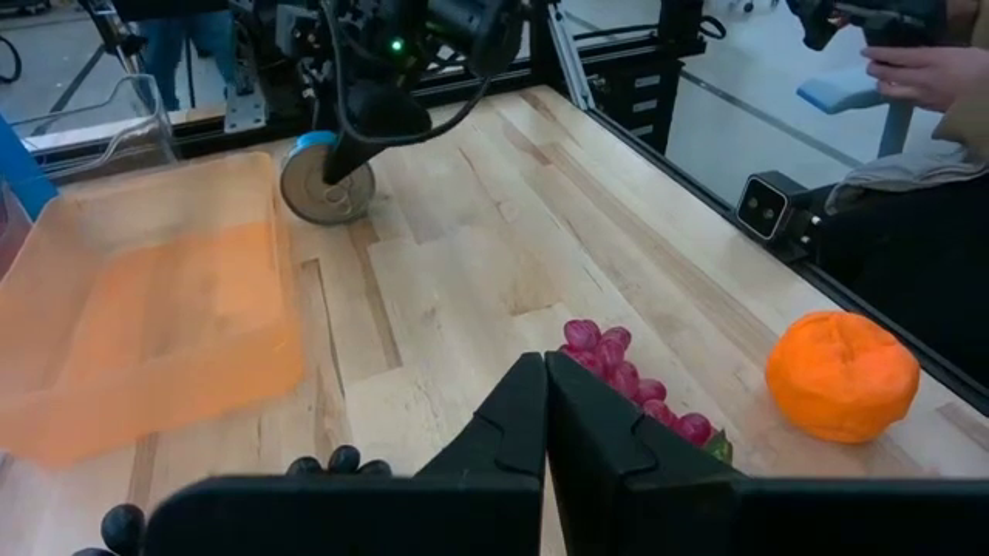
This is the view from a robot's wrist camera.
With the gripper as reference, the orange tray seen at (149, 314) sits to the left.
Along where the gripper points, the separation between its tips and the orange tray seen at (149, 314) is 28.1 cm.
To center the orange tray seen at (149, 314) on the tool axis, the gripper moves 30.2 cm left and 11.0 cm down.
